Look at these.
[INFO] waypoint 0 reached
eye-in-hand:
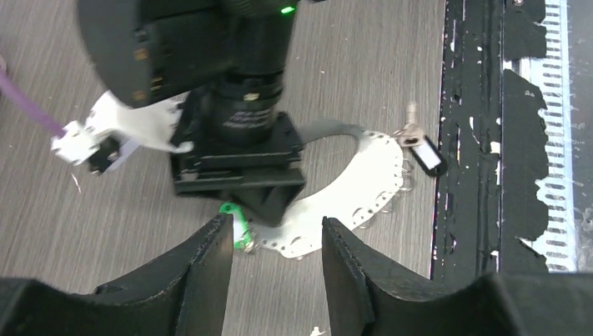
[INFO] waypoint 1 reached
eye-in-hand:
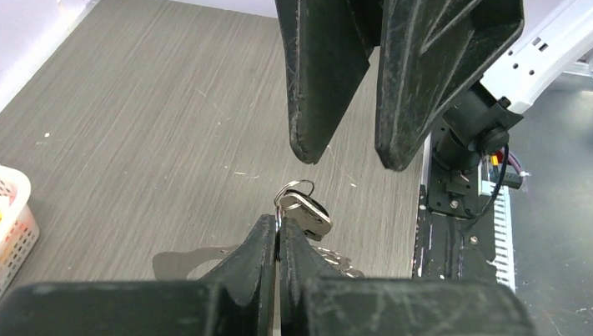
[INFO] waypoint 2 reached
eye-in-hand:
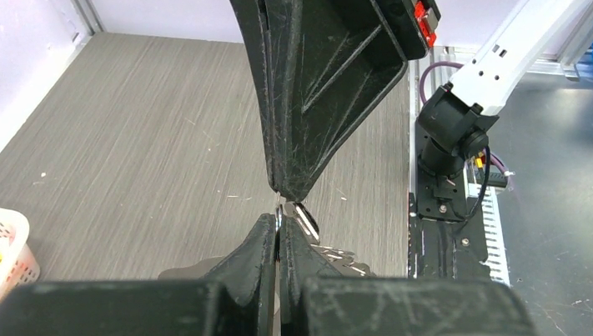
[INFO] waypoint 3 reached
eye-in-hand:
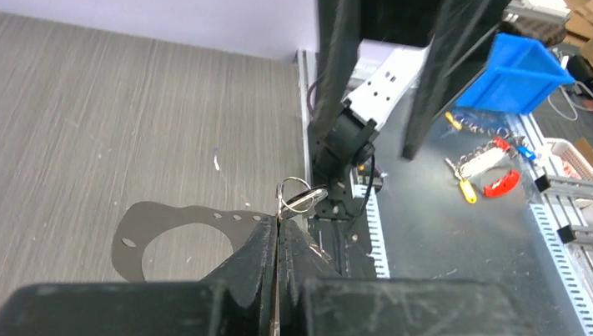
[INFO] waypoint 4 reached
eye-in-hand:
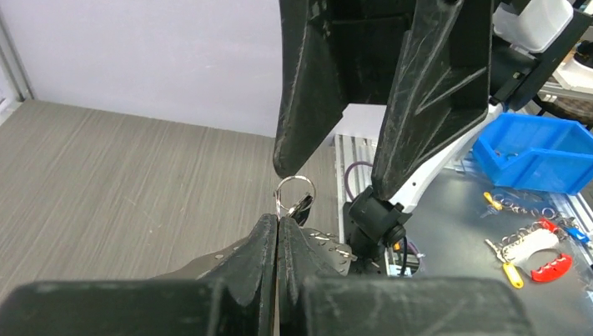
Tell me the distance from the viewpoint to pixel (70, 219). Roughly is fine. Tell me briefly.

59 centimeters.

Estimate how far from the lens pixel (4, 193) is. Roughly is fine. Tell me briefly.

About 61 centimeters from the camera.

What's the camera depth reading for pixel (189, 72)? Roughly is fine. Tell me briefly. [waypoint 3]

I'd estimate 70 centimeters.

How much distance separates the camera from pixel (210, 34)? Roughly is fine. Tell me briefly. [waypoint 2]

It's roughly 81 centimeters from the lens.

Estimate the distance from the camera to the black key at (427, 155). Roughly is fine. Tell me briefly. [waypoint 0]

About 37 centimeters.

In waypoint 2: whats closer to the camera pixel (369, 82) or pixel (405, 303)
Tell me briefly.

Going with pixel (405, 303).

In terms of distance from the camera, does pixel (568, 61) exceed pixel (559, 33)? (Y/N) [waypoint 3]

Y.

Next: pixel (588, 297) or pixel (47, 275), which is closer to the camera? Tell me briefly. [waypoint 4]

Closer: pixel (47, 275)

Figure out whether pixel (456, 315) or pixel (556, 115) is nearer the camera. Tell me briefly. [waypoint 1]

Pixel (456, 315).

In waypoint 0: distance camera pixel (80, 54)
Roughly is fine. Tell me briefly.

The camera is 42 centimeters from pixel (80, 54).

